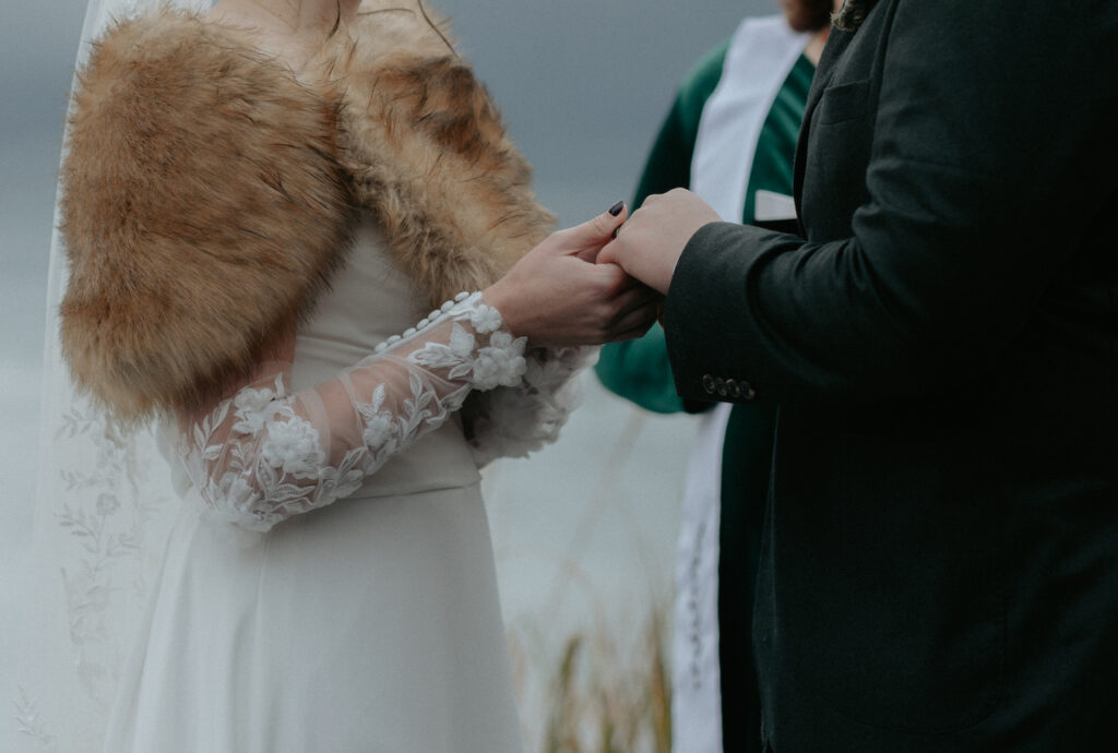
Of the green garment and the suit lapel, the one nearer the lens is the suit lapel.
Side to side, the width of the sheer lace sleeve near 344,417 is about 0.1 m.
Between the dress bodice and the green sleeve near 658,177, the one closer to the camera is the dress bodice.
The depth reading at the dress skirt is 1.4 m.
